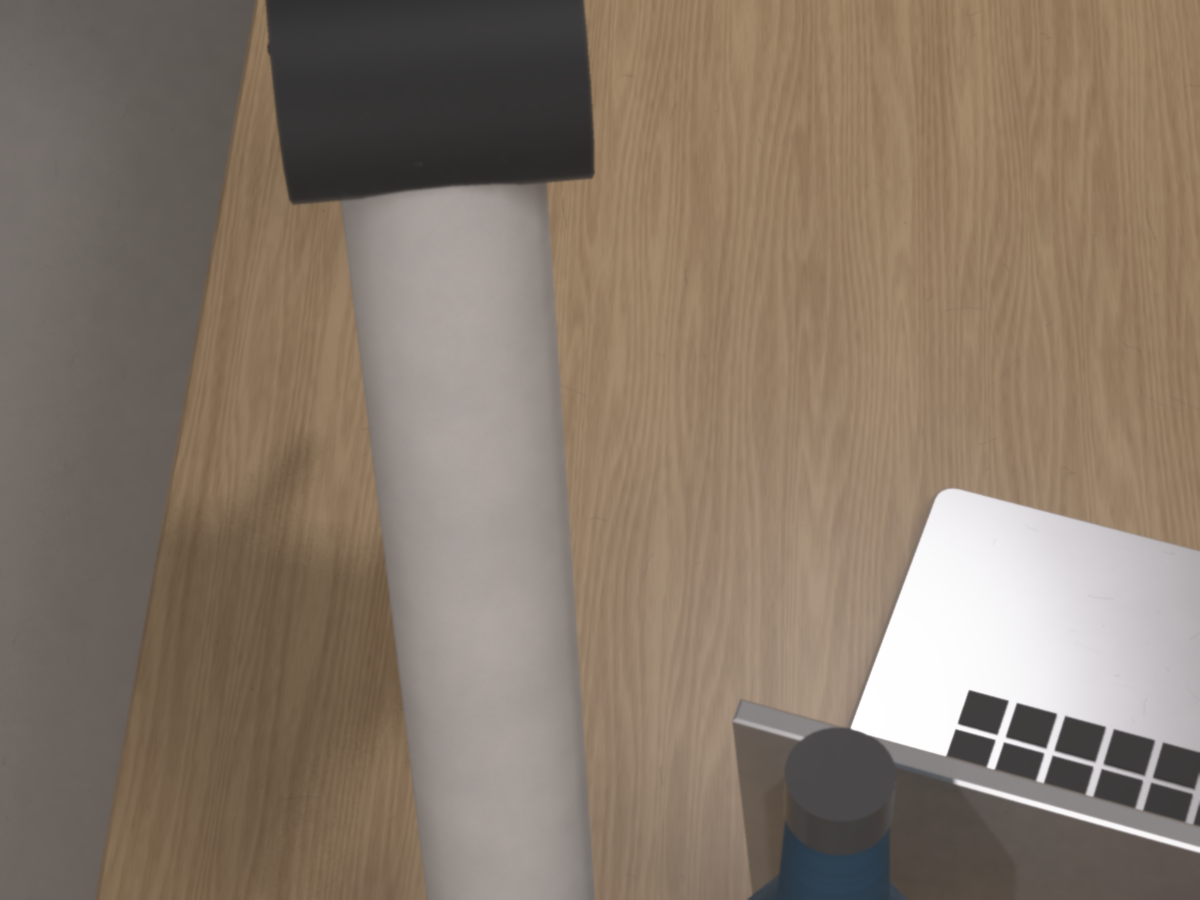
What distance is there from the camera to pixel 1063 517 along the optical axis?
1.257m

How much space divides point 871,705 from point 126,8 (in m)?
1.763

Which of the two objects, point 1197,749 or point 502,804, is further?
point 1197,749

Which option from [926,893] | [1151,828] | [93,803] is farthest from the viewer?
[93,803]

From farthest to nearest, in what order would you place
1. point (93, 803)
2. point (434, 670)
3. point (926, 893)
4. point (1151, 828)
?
1. point (93, 803)
2. point (926, 893)
3. point (1151, 828)
4. point (434, 670)

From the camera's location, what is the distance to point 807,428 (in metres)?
1.305

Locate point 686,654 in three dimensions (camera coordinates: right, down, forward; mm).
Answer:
(34, 81, 1234)

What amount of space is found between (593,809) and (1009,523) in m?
0.208

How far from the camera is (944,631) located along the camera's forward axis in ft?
4.013

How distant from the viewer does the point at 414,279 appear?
71.3 centimetres

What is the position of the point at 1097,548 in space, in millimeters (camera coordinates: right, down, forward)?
(198, 39, 1246)

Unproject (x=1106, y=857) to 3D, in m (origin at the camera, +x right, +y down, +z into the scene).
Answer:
(0.153, 0.123, 0.948)

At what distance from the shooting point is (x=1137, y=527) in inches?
49.90

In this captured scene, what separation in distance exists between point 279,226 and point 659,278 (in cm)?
17.1

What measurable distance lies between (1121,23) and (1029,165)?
0.103 meters

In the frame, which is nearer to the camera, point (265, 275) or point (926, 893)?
point (926, 893)

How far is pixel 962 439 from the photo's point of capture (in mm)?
1299

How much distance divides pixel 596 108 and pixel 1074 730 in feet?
1.301

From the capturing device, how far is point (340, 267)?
4.492 feet

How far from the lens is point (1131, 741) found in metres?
1.187

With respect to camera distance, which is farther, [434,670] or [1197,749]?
[1197,749]

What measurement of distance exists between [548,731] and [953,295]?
568mm

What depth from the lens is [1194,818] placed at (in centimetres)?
116.6
